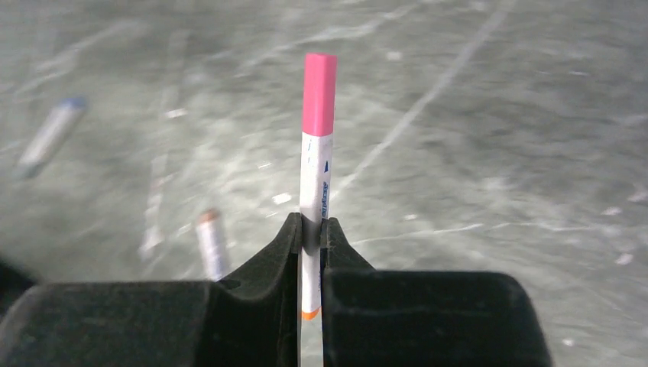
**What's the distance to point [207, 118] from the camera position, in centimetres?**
I'd estimate 26.3 cm.

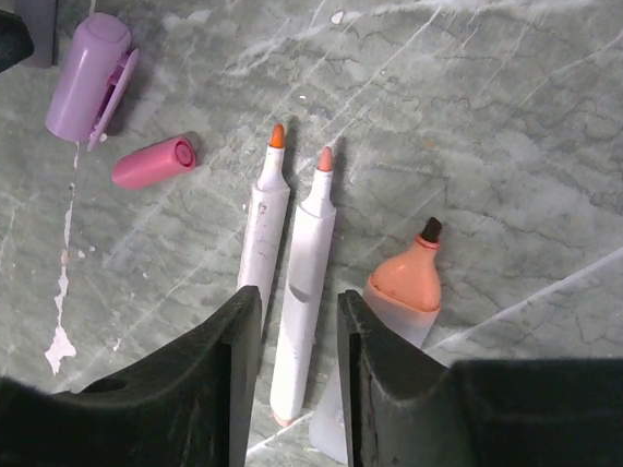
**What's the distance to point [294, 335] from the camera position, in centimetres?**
I'd estimate 17.0 cm.

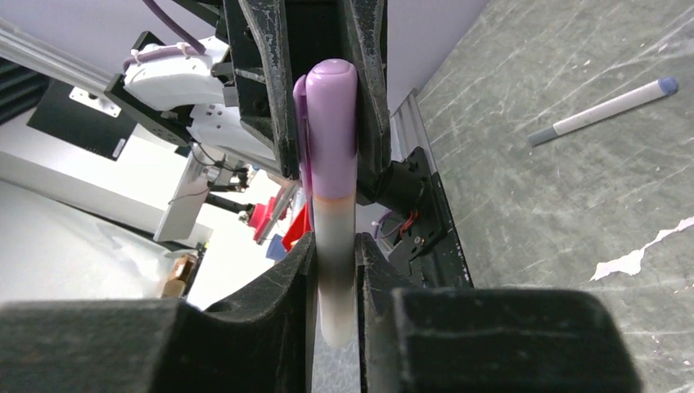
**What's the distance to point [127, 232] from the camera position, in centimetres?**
I'd estimate 312.9 cm.

